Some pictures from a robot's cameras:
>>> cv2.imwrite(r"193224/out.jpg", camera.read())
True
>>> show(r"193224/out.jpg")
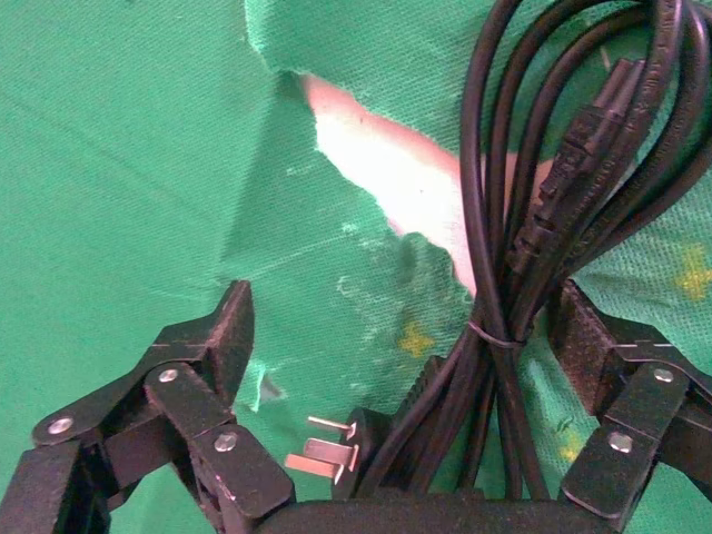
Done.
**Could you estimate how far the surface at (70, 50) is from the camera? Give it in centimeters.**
~19.8 centimeters

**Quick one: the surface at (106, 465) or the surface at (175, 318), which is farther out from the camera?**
the surface at (175, 318)

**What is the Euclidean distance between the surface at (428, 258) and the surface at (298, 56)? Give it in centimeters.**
~8.1 centimeters

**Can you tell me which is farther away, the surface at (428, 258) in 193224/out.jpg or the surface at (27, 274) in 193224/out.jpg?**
the surface at (27, 274) in 193224/out.jpg

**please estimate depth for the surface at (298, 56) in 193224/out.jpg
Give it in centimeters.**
~16.2 centimeters

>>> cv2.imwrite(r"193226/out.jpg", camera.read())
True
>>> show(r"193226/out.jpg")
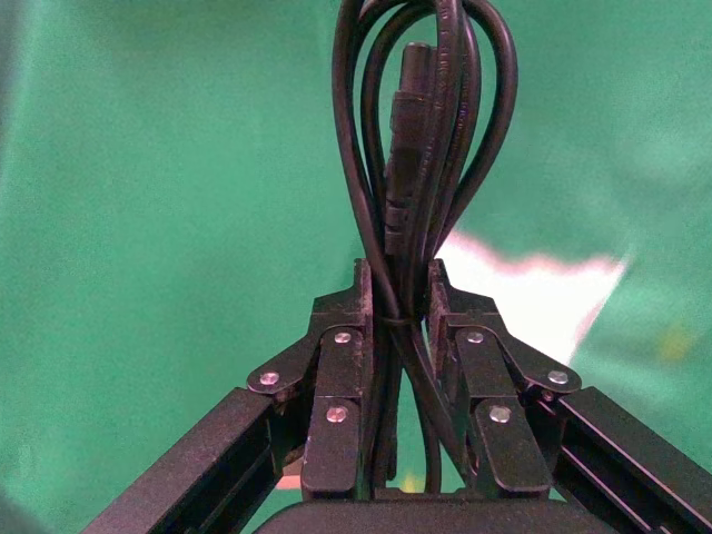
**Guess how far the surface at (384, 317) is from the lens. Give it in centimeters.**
~15.0 centimeters

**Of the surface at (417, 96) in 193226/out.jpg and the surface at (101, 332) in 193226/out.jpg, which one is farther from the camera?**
the surface at (101, 332) in 193226/out.jpg

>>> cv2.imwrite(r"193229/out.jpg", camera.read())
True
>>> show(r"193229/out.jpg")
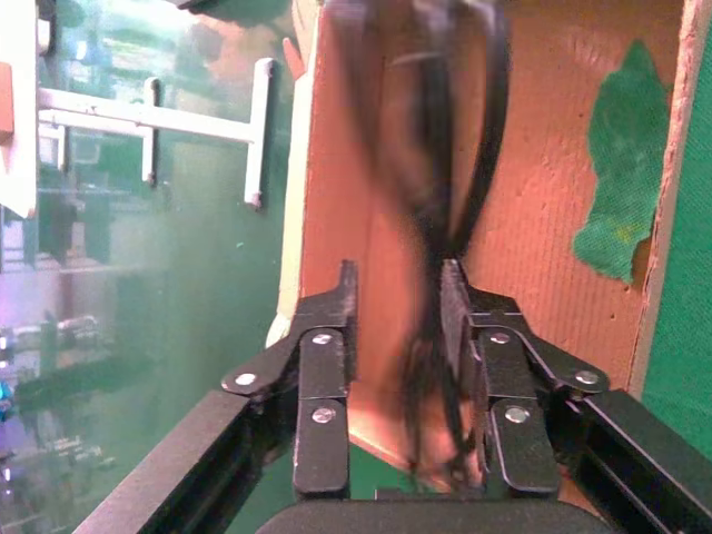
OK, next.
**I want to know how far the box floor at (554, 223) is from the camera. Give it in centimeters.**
~22.7 centimeters

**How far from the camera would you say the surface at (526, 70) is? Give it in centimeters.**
~23.0 centimeters

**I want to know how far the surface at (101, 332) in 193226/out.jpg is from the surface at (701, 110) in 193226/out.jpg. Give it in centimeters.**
~34.7 centimeters

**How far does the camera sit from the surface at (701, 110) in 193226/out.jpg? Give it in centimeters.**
~18.6 centimeters

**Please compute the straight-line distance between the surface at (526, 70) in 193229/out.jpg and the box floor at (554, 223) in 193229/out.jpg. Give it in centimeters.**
~7.5 centimeters

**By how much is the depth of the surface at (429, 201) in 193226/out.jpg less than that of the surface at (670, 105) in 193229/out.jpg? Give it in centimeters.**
5.5 centimeters

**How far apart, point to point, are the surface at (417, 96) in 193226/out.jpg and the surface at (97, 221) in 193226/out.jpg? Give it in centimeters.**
~25.2 centimeters

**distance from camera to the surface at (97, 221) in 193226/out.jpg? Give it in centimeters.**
~30.7 centimeters

